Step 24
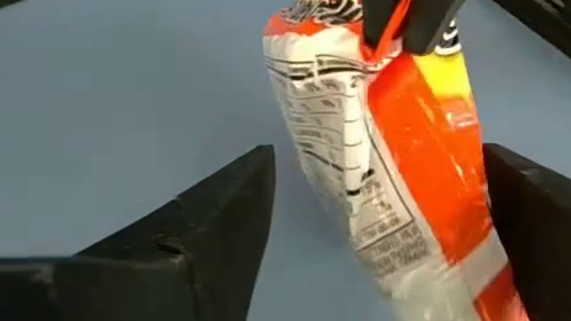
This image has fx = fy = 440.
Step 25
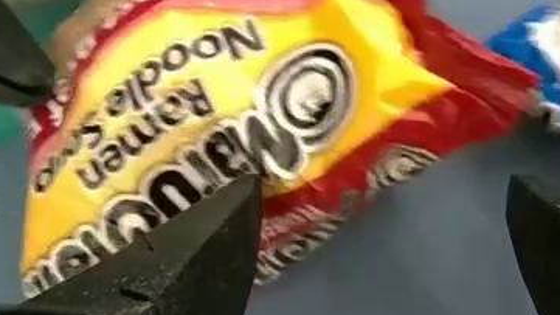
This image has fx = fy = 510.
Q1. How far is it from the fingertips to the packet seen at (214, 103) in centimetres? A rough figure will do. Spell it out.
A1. four centimetres

